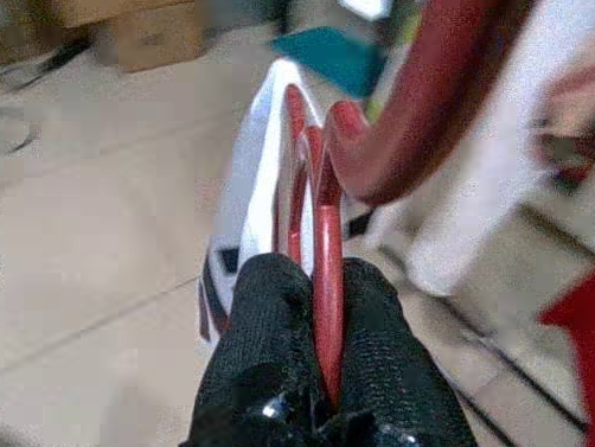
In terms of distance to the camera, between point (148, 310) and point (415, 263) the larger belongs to point (148, 310).
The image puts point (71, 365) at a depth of 91.7 cm.
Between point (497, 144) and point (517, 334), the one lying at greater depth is point (517, 334).
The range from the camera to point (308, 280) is 8.3 cm.
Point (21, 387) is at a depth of 87.7 cm.
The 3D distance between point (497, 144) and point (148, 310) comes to 76.1 cm.
